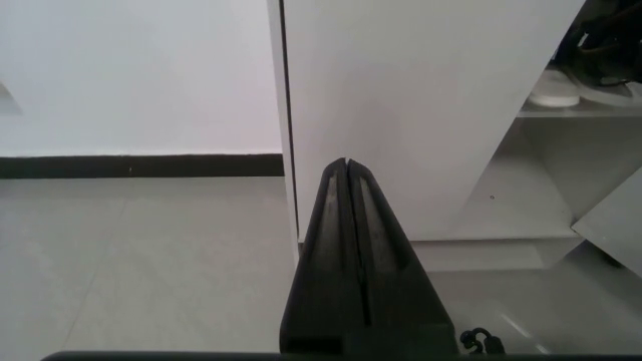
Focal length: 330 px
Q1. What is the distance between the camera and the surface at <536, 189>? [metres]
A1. 0.571m

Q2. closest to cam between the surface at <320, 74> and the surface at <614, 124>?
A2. the surface at <320, 74>

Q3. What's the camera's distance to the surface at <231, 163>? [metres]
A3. 0.711m

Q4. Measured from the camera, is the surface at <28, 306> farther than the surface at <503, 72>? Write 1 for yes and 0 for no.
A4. 1

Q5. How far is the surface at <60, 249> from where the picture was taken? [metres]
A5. 0.647m

